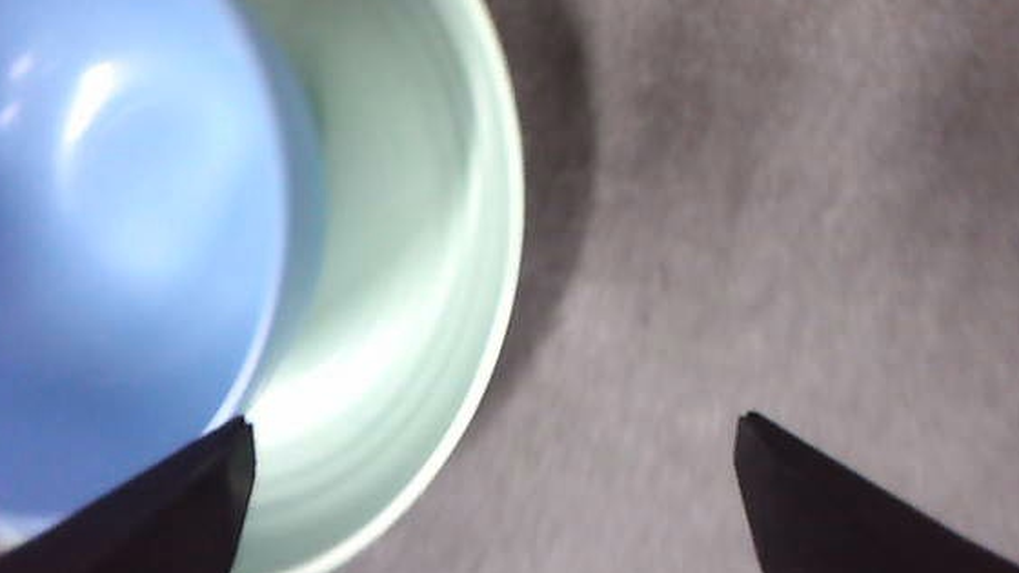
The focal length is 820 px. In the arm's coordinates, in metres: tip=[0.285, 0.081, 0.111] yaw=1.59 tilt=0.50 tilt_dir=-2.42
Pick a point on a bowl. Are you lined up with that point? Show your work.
Bowl: at (71, 193)
Where the gripper would land: (607, 369)
Gap right in the image ≈ -0.155 m
Gap up in the image ≈ 0.044 m
Image right, in the arm's axes = (cos(yaw), sin(yaw)) = (cos(1.59), sin(1.59)) = (-0.019, 1.000)
Image up, in the arm's axes = (-sin(yaw), cos(yaw)) = (-1.000, -0.019)
Move = gap right · image right + gap up · image up = -0.155 · (-0.019, 1.000) + 0.044 · (-1.000, -0.019) = (-0.041, -0.156) m
Target = tip + move = (0.285, 0.081) + (-0.041, -0.156) = (0.244, -0.075) m
Length of the move = √((-0.041)² + (-0.156)²) = 0.161 m
Lined up (within 0.02 m)? 0.161 ≥ 0.02, so no
